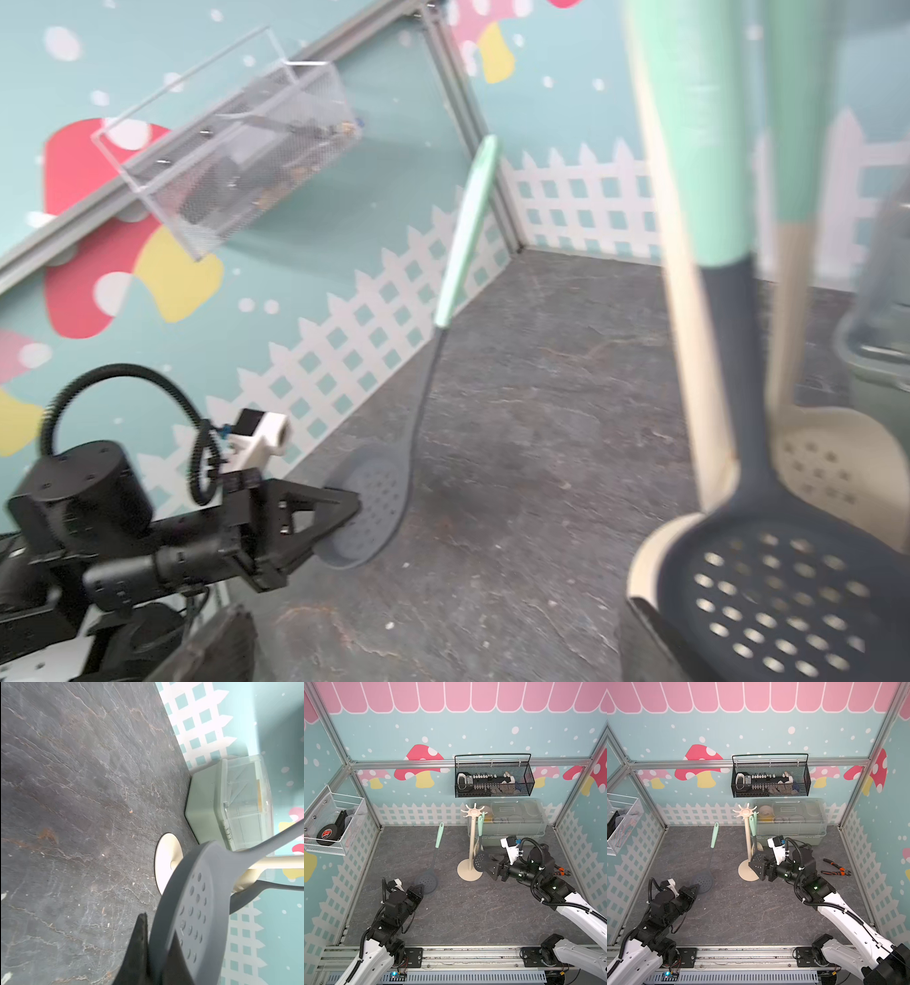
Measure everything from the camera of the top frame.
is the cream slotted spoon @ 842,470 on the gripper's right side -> yes
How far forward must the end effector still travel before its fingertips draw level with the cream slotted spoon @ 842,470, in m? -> The cream slotted spoon @ 842,470: 0.13 m.
